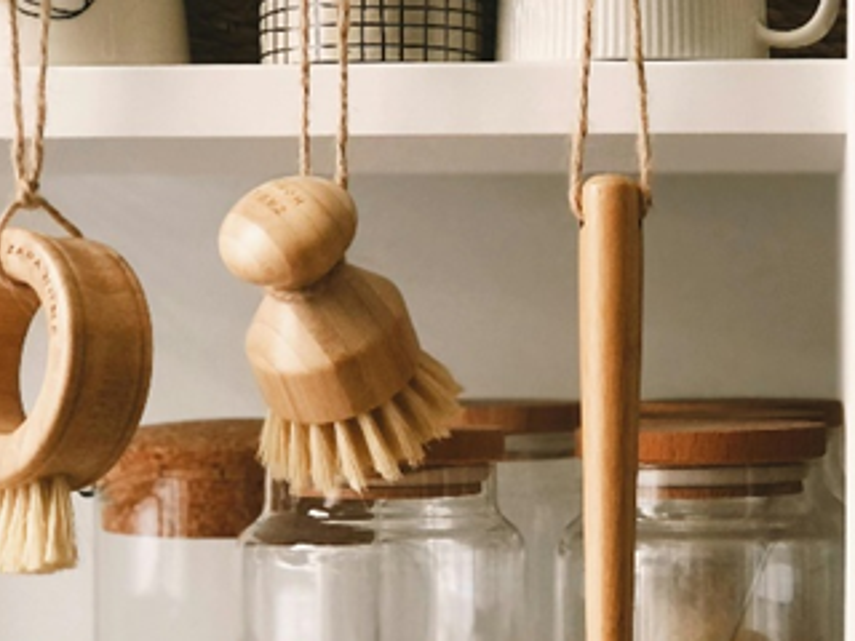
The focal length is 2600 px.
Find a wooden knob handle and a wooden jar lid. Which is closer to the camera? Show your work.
Wooden knob handle: at (287, 233), depth ≈ 74.6 cm
Wooden jar lid: at (746, 409), depth ≈ 96.4 cm
Depths: 74.6 < 96.4
Answer: wooden knob handle
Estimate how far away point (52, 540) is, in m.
0.772
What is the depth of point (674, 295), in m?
1.049
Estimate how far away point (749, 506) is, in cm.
87.8
